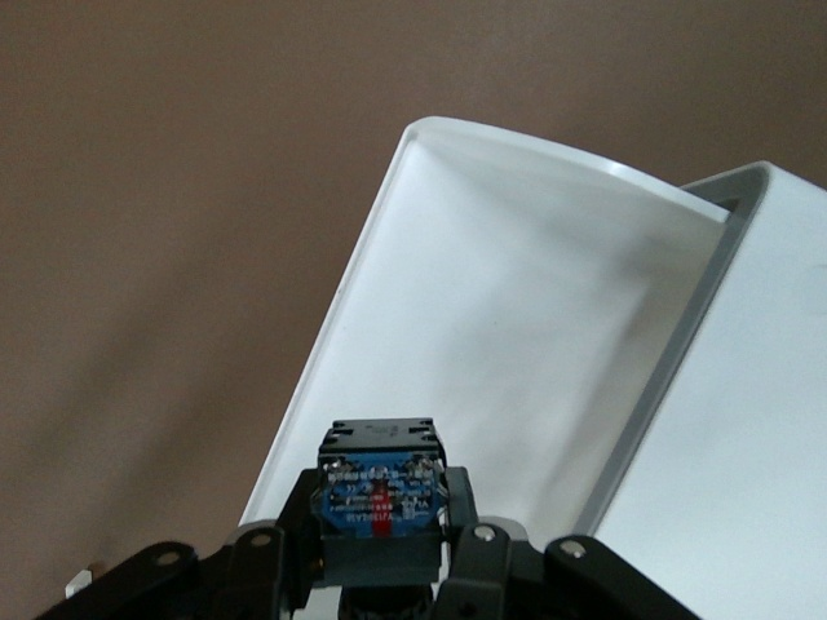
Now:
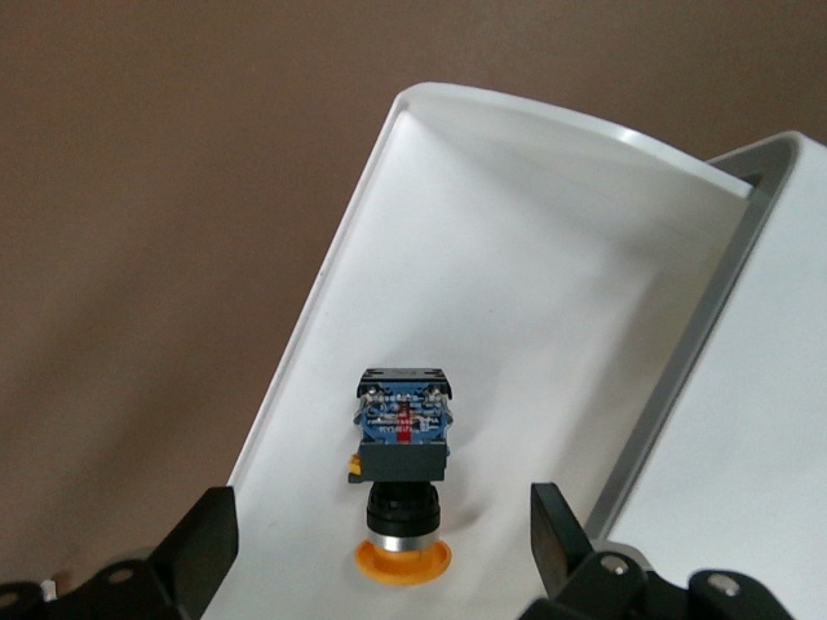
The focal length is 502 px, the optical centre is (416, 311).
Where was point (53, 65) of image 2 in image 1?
[85, 87]
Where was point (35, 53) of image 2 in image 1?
[68, 76]
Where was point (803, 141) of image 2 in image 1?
[772, 170]
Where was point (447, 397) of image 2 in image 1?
moved
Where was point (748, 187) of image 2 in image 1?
[726, 213]
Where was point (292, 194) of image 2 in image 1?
[309, 205]
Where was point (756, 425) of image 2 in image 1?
[733, 429]
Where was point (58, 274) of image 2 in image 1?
[91, 283]
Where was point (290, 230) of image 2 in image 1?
[307, 239]
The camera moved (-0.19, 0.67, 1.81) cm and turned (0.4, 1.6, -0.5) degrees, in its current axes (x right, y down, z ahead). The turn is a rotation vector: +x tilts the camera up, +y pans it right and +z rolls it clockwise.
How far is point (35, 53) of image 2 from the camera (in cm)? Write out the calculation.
In image 1: (68, 76)
Lens distortion: small
Without the rotation = (68, 76) rotated by (-0.4, -1.6, 0.5) degrees = (50, 72)
Parallax in y = 72 - 53 = 19 px
Pixels from centre = 72 - 311 = -239 px
Depth = (focal length * move down - pixels from centre * move ahead) / parallax = (502 * 0.67 - (-239) * 1.81) / 19 = (336.34 - (-432.59)) / 19 = 768.93 / 19 = 40.5 cm
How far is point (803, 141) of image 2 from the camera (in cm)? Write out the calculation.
In image 1: (772, 170)
Lens distortion: small
Without the rotation = (772, 170) rotated by (-0.4, -1.6, 0.5) degrees = (752, 179)
Parallax in x = 752 - 803 = -51 px
Pixels from centre = 752 - 416 = 336 px
Depth = (focal length * move right - pixels from centre * move ahead) / parallax = (502 * (-0.19) - 336 * 1.81) / (-51) = (-95.38 - 608.16) / (-51) = -703.54 / (-51) = 13.8 cm
